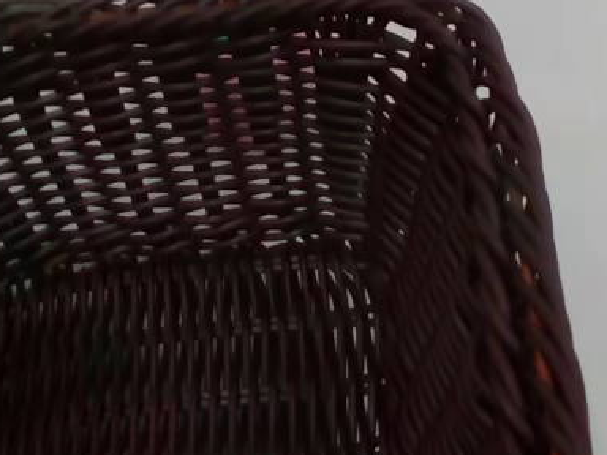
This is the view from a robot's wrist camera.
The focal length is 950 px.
When the basket at (x=252, y=269) and the spot at pixel (x=296, y=7) are compared by camera distance, the farther is the basket at (x=252, y=269).
Looking through the camera, the spot at pixel (x=255, y=343) is about 37.4 centimeters away.
Looking through the camera, the spot at pixel (x=127, y=196) is about 37.1 centimeters away.
The spot at pixel (x=24, y=225) sits deeper in the scene than the spot at pixel (x=101, y=26), by 6.0 centimeters.
The spot at pixel (x=358, y=157) sits 36.7 centimeters from the camera.
The segment joining the spot at pixel (x=255, y=343) and the basket at (x=252, y=269) has a length of 3.4 centimeters.
The z-distance from the camera to the spot at pixel (x=402, y=378) is 34.8 centimeters.
